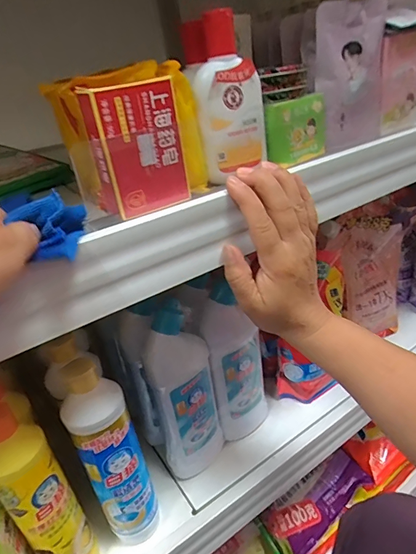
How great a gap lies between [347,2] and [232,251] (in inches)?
10.11

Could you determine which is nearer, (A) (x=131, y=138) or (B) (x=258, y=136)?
(A) (x=131, y=138)

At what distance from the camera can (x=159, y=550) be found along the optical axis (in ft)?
1.48

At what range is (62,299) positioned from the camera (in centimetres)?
26.9

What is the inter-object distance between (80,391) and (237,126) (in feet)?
0.89

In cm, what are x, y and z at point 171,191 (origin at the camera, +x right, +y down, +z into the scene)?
(-2.9, -6.8, 30.7)

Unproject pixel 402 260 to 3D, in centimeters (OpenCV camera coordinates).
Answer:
(36.4, -3.1, 72.0)

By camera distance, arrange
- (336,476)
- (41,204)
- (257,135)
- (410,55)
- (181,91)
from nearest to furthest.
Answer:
(41,204)
(181,91)
(257,135)
(410,55)
(336,476)

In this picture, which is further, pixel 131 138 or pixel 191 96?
pixel 191 96

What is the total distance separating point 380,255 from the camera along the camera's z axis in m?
0.67

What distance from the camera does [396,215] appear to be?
1.931 ft

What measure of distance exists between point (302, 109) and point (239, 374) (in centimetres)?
32.2

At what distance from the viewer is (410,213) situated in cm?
59.1

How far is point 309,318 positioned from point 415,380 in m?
0.10

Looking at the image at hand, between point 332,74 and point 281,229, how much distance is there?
17.2 centimetres

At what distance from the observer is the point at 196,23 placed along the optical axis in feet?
1.01

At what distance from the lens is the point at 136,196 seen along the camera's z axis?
0.957 feet

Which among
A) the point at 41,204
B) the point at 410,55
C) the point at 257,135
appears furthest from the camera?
the point at 410,55

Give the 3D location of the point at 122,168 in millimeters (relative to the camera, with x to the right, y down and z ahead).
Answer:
(-61, -77, 279)

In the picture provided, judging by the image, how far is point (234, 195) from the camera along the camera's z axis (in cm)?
31.1

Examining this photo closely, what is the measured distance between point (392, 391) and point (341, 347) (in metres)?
0.05

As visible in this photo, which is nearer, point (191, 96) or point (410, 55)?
point (191, 96)

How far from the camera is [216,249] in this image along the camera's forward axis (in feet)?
1.07
